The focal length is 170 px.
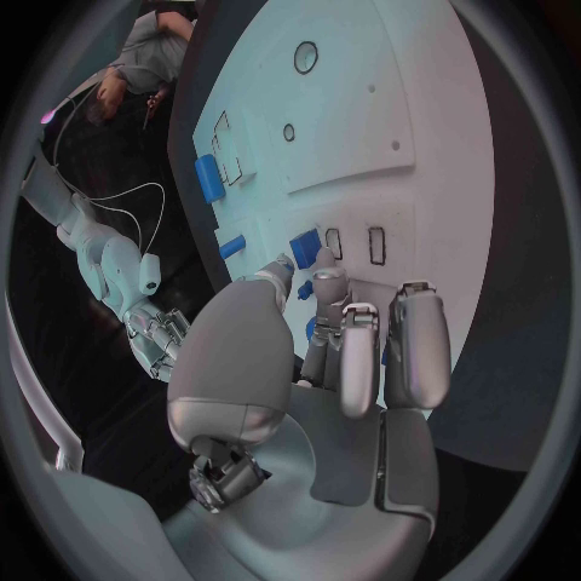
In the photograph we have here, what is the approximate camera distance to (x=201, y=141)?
211mm

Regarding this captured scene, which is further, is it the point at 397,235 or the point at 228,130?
the point at 228,130

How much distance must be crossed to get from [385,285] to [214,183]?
242mm

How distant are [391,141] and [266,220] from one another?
15.1 cm

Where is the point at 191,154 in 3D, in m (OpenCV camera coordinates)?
(-0.216, -0.233, 0.270)

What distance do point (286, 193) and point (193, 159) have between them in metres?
0.282

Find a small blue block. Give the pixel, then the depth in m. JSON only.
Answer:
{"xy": [306, 242], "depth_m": 0.133}

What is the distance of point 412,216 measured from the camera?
0.276 ft

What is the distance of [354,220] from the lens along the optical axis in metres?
0.113

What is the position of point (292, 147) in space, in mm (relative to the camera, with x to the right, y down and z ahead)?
(0, -96, 119)

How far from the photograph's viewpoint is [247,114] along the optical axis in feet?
0.452

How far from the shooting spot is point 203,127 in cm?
19.4

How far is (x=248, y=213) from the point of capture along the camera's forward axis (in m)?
0.211

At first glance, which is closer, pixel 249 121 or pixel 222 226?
pixel 249 121

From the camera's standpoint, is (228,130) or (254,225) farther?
(254,225)

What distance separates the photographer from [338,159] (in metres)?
0.099

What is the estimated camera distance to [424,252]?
0.091m

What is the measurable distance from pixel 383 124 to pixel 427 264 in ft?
0.260
